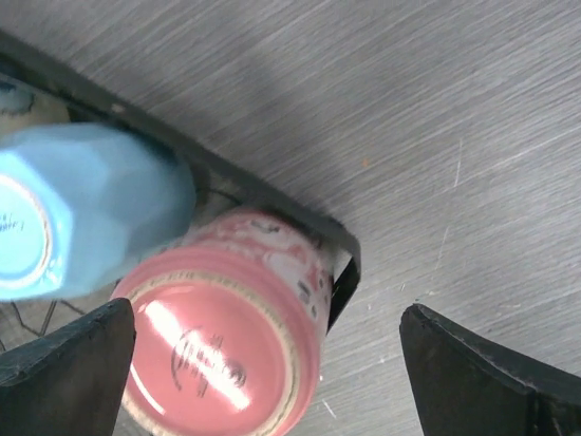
- If this photo were printed as a transparency, would the light blue cup @ [71, 200] appear on the right or left when viewed face-up?
a) right b) left
- b)
- Which horizontal direction in the image must a gripper holding the light blue cup @ [71, 200] go to deliver it to the pink cup @ [229, 296], right or left?
a) left b) right
- b)
